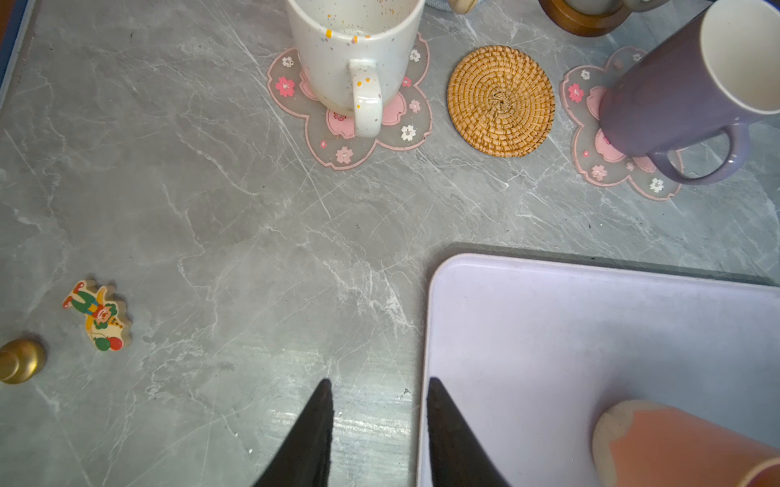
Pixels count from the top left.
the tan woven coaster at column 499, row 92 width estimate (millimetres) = 107
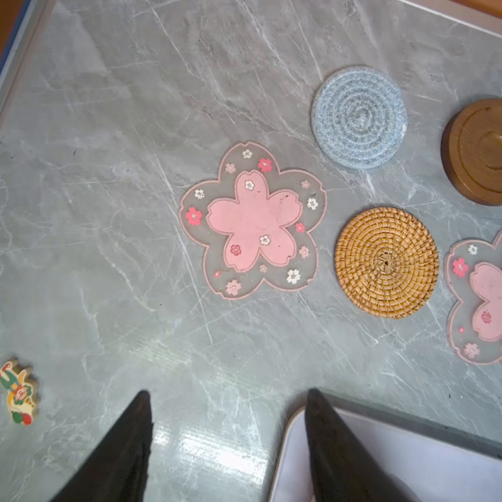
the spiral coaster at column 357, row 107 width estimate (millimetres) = 105
